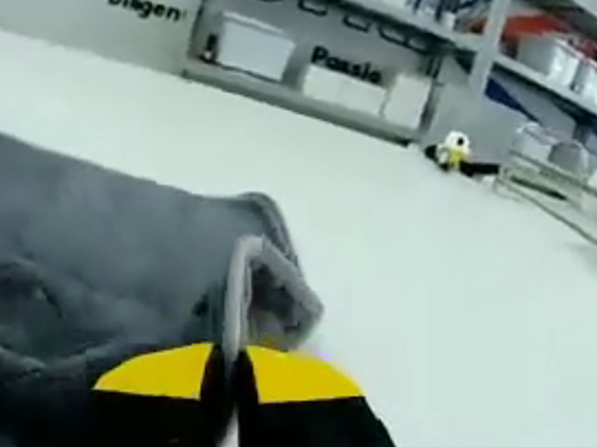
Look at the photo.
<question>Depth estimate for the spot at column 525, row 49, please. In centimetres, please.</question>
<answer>266.0 centimetres</answer>
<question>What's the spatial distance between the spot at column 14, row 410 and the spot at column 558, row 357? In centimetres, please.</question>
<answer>35.4 centimetres</answer>
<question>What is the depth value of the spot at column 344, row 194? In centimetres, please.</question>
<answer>55.8 centimetres</answer>
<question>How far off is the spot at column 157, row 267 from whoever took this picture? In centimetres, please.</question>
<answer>24.7 centimetres</answer>
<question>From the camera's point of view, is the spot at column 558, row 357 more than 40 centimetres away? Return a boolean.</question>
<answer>false</answer>
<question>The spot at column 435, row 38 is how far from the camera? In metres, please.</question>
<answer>2.723 metres</answer>
